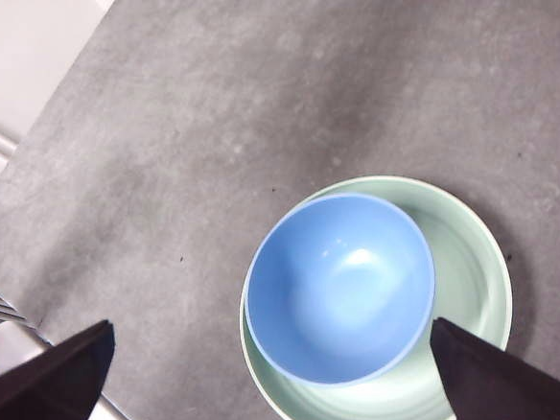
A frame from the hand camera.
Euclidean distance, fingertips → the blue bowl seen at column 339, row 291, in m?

0.230 meters.

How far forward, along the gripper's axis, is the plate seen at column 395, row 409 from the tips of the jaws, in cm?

The plate seen at column 395, row 409 is 12.7 centimeters ahead.

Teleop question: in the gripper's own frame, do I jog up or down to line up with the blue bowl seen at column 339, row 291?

Shift down.

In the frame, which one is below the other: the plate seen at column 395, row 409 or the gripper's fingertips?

The plate seen at column 395, row 409 appears below the gripper's fingertips in the frame.

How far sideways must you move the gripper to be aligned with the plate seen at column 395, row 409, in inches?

Maybe 3.3 inches to the right.

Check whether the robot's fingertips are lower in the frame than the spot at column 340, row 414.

No.

